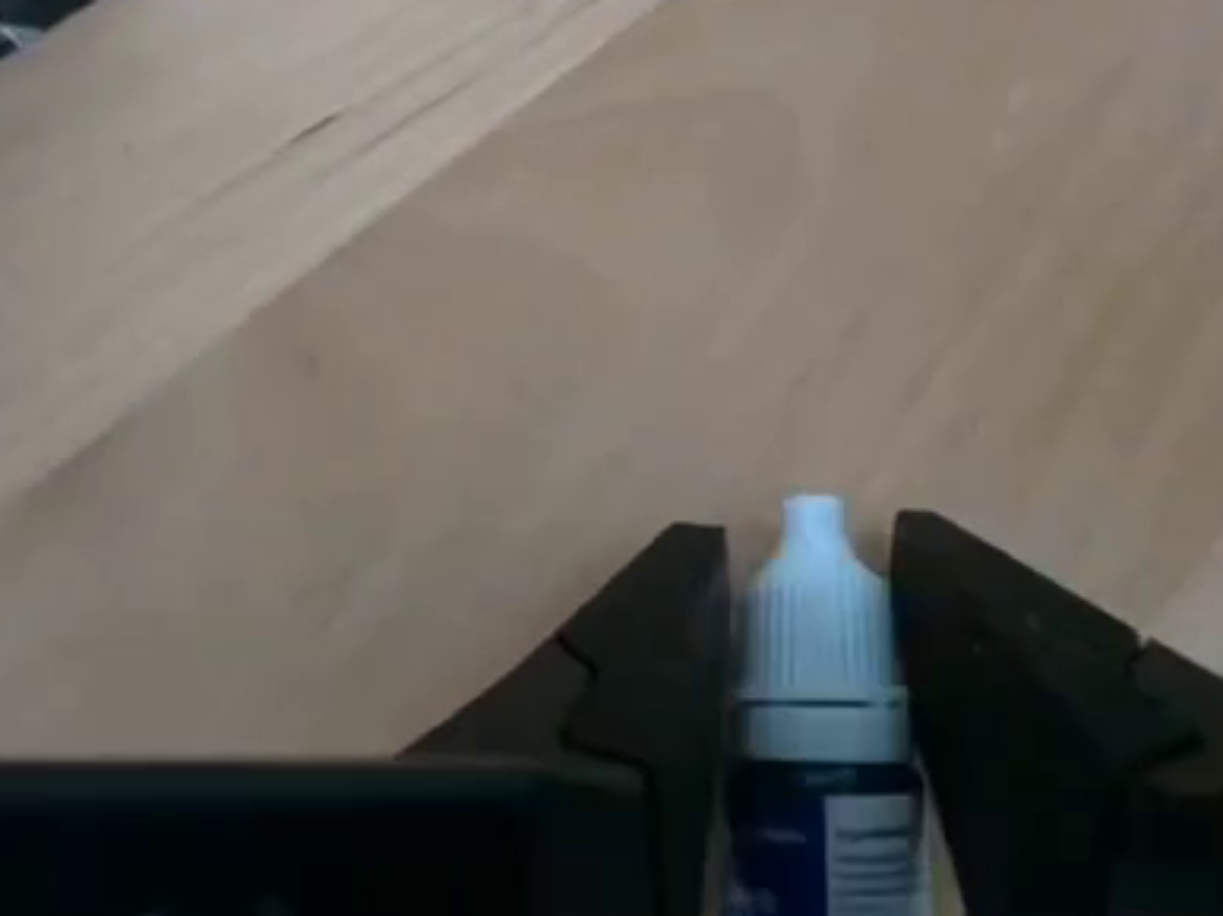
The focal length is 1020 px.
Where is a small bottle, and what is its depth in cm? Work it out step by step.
Pixel: (826, 781)
Endpoints: (741, 717), (905, 717)
Span in the image = 905 - 741 = 164 px
Actual span ≈ 1.4 cm
Depth = focal length · actual span / span in the image = 1020 · 1.4 / 164 = 8.7 cm
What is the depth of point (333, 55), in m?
0.100
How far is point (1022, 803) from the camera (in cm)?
7.3
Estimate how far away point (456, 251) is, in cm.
9.7
